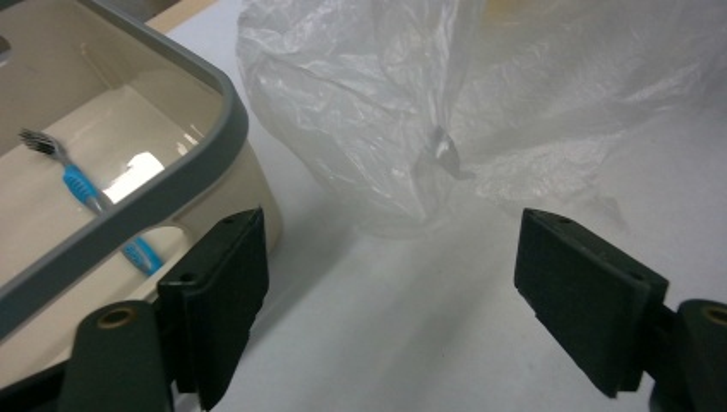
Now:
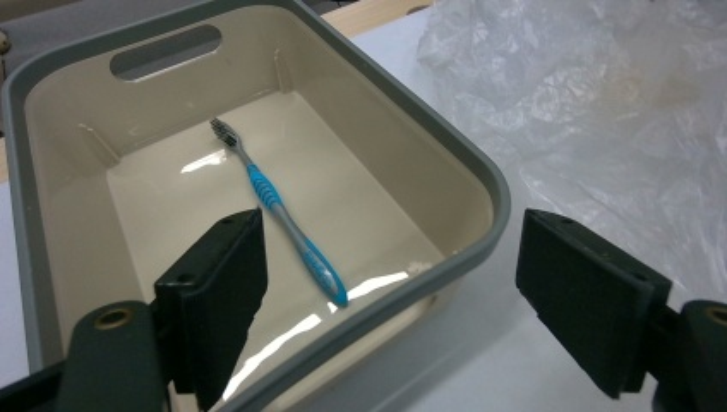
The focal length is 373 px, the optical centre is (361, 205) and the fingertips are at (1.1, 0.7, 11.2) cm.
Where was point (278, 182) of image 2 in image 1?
[100, 176]
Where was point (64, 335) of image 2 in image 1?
out of view
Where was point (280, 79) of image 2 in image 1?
[101, 75]
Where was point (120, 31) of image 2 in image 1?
out of view
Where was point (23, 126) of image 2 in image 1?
out of view
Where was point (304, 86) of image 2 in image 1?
[132, 79]
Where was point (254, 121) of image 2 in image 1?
[81, 123]
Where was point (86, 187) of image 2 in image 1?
out of view
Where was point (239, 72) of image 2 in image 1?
[52, 79]
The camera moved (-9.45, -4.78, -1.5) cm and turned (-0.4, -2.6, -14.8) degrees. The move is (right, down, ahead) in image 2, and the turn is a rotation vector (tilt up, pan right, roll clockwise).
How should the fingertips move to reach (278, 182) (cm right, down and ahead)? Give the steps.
In image 1: (100, 176)
Lens distortion: small
Without the rotation = (100, 176) rotated by (0.4, 2.6, 14.8) degrees = (140, 113)
Disparity in x = 140 − 278 = -138 px
Pixels from centre = 140 − 361 = -221 px
Depth = (focal length × move right − pixels from centre × move ahead) ÷ disparity = (373 × (-9.45) − (-221) × (-1.5)) ÷ (-138) = (-3524.85 − 331.5) ÷ (-138) = -3856.35 ÷ (-138) = 27.9 cm
Right of the camera = (x − centre x) × depth ÷ focal length = (278 − 361) × 27.9 ÷ 373 = -6.2 cm
Down from the camera = (y − centre y) × depth ÷ focal length = (182 − 205) × 27.9 ÷ 373 = -1.7 cm
Offset = (right, down, depth) − fingertips = (-6.2, -1.7, 27.9) − (1.1, 0.7, 11.2) = (-7.3, -2.4, 16.7) cm
Between the fingers? no
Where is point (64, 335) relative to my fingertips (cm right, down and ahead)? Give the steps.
In image 1: out of view, so can't triangulate
Depth by eye ≈ 14.4 cm
Right of the camera ≈ -11.6 cm
Down from the camera ≈ 5.1 cm
Offset = (right, down, depth) − fingertips = (-11.6, 5.1, 14.4) − (1.1, 0.7, 11.2) = (-12.7, 4.4, 3.2) cm
Between the fingers? no
